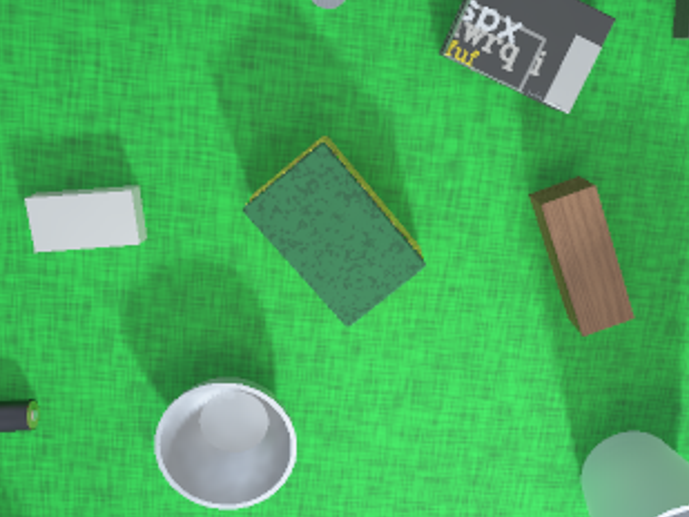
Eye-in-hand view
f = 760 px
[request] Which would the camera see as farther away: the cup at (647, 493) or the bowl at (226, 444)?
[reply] bowl
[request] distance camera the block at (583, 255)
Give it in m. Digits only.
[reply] 0.412
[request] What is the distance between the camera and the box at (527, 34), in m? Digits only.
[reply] 0.377
